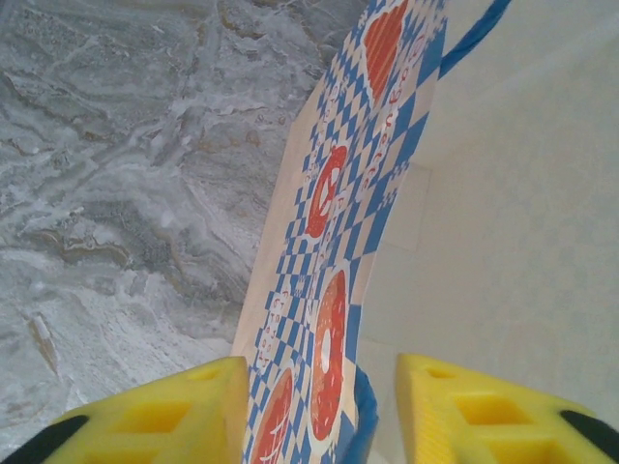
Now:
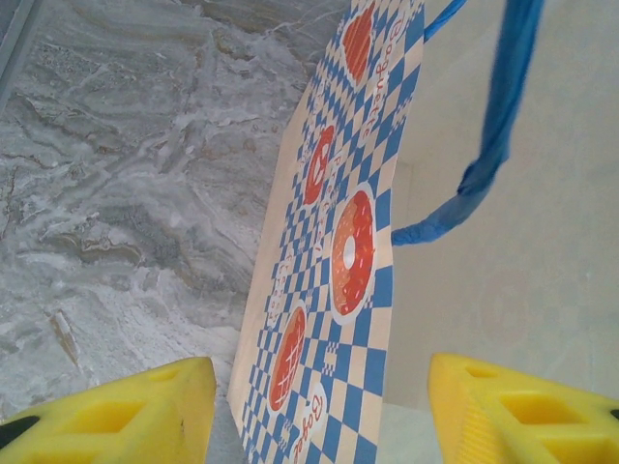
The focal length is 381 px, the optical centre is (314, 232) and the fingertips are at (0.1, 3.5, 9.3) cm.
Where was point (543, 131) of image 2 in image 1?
[597, 169]
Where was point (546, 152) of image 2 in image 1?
[601, 196]
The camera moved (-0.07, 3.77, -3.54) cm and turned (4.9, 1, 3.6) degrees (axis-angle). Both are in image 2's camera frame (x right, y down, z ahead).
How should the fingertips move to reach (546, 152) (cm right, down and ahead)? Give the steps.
Match in image 1: (601, 196)
Lens distortion: small
With the camera's turn undone = (601, 196) rotated by (-4.9, -1, -3.6) degrees = (587, 212)
Parallax in y = 212 - 152 = 60 px
Pixels from centre = 212 - 232 = -20 px
Depth = (focal length * move down - pixels from centre * move ahead) / parallax = (381 * 3.77 - (-20) * (-3.54)) / 60 = (1436.37 - 70.8) / 60 = 1365.57 / 60 = 22.8 cm
Right of the camera ≈ 14.1 cm
Down from the camera ≈ -4.9 cm
From the fingertips = (right, down, depth) - fingertips = (14.1, -4.9, 22.8) - (0.1, 3.5, 9.3) = (14.0, -8.4, 13.5) cm
If I closed now, would that point be between the fingertips? no
